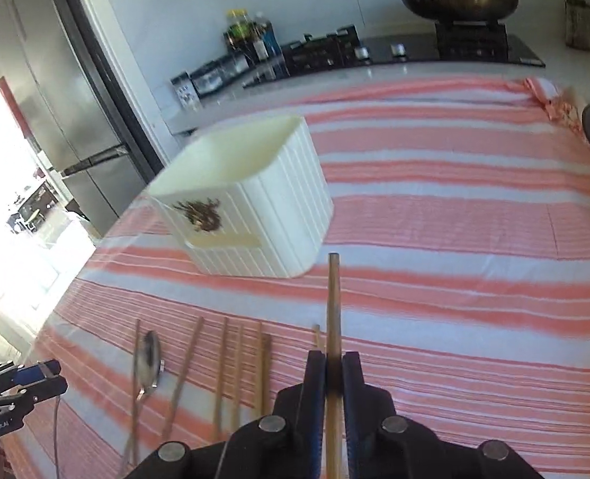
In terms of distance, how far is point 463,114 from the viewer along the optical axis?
1.558ft

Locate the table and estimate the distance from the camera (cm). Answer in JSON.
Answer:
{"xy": [469, 235], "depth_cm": 29.4}

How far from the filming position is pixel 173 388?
287mm

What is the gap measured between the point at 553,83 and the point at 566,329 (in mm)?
479

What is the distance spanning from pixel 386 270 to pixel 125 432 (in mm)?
319

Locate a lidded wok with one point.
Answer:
(463, 0)

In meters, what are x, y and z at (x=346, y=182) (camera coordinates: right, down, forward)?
(0.068, -0.076, 0.427)

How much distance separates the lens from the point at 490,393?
0.608 feet

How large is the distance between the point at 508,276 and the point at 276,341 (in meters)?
0.220

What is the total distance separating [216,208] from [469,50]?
2.354 ft

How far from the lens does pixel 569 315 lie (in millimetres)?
192

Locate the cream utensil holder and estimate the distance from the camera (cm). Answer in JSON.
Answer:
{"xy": [251, 193], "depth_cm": 26.6}

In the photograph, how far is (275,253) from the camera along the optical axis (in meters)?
0.311

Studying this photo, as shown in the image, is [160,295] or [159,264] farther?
[159,264]

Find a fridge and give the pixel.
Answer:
(50, 82)

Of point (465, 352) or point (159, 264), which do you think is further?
point (159, 264)

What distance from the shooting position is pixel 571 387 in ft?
0.510

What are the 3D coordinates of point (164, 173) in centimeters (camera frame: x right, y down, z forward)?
(-15.3, -7.9, 35.4)

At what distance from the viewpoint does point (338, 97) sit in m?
0.616

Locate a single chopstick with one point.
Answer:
[333,298]

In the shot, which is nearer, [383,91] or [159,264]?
[159,264]

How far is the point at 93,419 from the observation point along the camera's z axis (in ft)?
0.934
